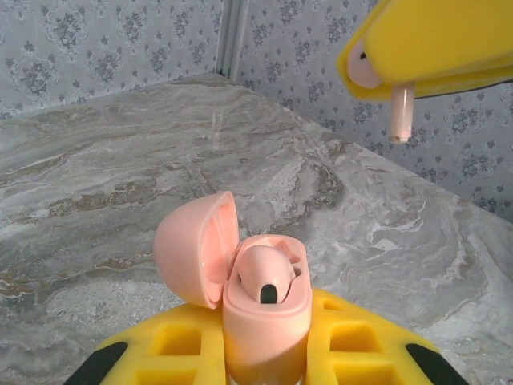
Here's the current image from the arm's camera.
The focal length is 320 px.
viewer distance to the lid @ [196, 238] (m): 0.062
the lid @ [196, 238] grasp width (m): 0.019
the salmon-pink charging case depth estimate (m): 0.062
